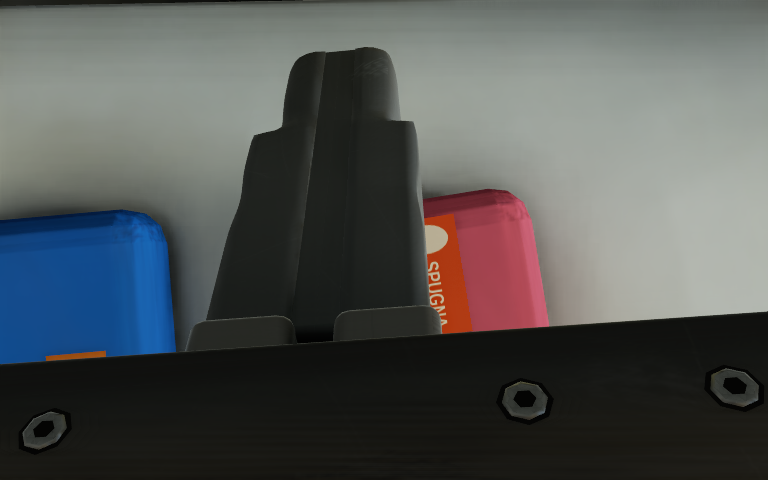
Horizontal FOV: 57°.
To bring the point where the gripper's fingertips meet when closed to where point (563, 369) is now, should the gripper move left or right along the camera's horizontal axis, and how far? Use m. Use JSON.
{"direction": "right", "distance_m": 0.023}

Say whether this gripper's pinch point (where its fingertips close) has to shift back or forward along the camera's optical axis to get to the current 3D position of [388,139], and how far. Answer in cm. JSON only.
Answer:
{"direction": "back", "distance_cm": 3.7}

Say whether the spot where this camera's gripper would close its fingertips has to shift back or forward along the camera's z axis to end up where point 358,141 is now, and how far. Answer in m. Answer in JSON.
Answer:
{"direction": "back", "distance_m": 0.037}

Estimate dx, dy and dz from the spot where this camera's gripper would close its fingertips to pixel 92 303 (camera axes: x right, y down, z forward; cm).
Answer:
(-12.0, 5.5, 16.0)

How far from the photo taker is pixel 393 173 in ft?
0.35

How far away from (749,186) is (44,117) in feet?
1.16

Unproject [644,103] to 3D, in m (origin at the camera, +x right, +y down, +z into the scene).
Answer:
(0.130, -0.068, 0.356)

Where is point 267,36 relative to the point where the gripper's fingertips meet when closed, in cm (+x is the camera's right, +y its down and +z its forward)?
(-5.1, -7.4, 20.6)

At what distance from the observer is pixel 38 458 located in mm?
63

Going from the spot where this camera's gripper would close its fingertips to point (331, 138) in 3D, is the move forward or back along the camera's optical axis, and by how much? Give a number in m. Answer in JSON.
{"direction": "back", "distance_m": 0.034}

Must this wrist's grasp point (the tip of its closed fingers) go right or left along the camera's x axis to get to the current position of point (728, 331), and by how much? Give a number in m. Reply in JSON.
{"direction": "right", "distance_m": 0.039}

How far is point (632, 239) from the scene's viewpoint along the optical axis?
0.35m

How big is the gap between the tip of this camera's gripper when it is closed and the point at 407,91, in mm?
211

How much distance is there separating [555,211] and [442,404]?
0.998 feet

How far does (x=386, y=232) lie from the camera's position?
96 millimetres

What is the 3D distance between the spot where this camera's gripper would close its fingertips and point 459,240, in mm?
159

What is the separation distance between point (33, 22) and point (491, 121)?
234mm

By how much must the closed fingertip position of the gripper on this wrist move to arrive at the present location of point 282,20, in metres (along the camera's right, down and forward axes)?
(-0.044, -0.083, 0.206)

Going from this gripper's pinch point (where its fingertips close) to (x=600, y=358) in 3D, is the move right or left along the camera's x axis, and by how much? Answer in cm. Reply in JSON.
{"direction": "right", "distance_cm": 2.7}

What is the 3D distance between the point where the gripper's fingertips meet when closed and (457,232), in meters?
0.16
